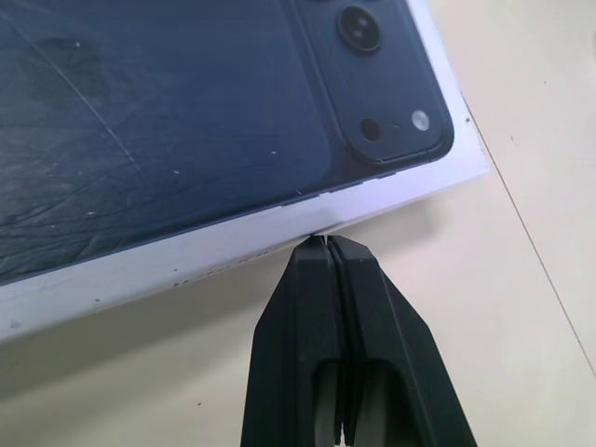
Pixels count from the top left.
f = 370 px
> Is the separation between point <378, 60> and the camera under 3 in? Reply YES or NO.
NO.
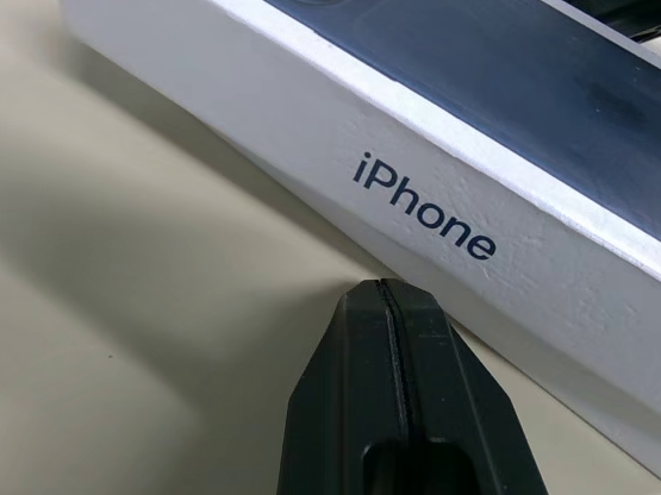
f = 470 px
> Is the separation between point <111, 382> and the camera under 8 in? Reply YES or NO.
YES.
